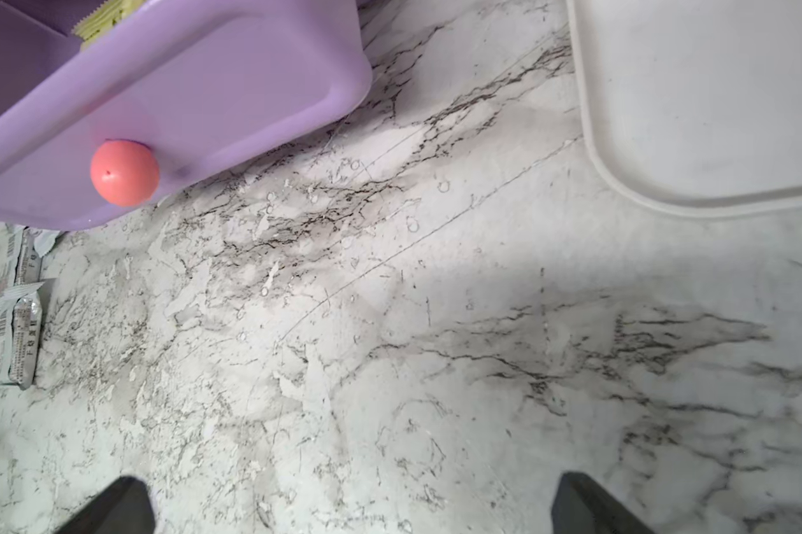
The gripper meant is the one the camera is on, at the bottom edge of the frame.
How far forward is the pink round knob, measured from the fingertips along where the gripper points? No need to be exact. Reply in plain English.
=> The along-axis distance from the fingertips to the pink round knob works out to 9 cm.
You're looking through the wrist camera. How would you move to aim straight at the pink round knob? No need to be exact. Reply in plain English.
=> To point right at the pink round knob, I need to shift 8 cm to the left and 5 cm up.
